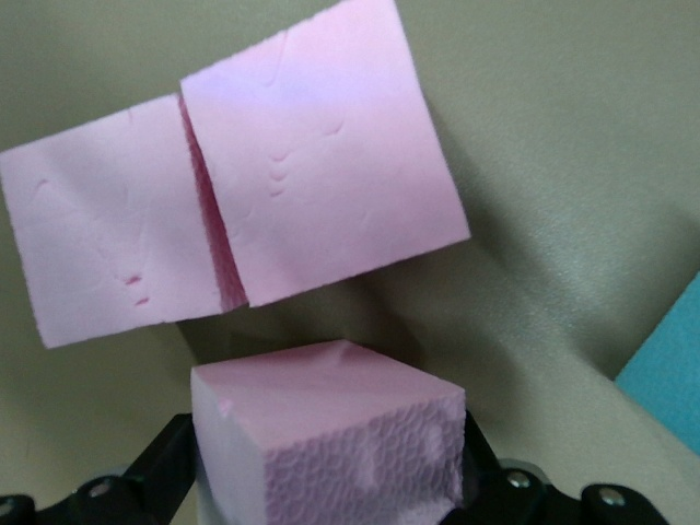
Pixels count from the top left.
Give me the side offset to the light blue block at (660, 377), measured from the fingertips.
3.9 inches to the right

In the gripper's own coordinates, how far up or down is the light blue block at (660, 377) from its approach axis?
1.2 inches up

Which way, up or down in the wrist camera picture, should the jaws move so they point straight at the pink foam cube at (103, 197)?
up

